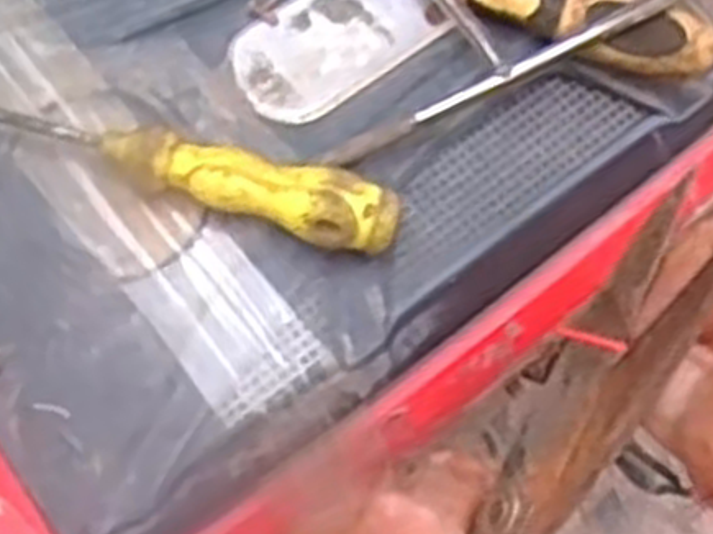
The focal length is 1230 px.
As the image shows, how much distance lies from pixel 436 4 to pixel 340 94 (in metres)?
0.06

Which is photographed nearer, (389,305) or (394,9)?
(389,305)

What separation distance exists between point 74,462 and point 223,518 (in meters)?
0.06

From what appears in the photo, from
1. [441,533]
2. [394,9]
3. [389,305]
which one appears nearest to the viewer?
[441,533]

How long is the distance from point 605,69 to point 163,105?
0.623ft

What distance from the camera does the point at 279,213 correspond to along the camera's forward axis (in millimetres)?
476

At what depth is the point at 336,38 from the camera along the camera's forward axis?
1.739 feet

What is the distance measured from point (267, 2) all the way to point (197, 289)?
5.38 inches

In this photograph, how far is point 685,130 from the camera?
21.16 inches

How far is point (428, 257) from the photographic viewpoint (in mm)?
496

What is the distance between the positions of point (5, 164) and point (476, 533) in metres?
0.29

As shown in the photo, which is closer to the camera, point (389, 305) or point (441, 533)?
point (441, 533)

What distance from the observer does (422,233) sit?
1.640 ft

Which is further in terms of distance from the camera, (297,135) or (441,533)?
(297,135)

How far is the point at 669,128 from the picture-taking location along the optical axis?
533 mm

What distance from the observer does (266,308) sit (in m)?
0.48

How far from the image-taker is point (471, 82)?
522 millimetres

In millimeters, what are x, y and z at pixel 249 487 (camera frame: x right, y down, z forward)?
(-41, 84, 472)

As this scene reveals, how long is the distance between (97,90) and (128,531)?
18.3 cm

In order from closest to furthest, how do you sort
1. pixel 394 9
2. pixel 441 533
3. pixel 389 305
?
pixel 441 533 → pixel 389 305 → pixel 394 9

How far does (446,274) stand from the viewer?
496 mm

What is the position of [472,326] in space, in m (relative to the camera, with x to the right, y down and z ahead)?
(0.047, 0.024, 0.507)

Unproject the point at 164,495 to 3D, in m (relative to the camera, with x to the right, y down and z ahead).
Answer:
(-0.072, 0.086, 0.460)
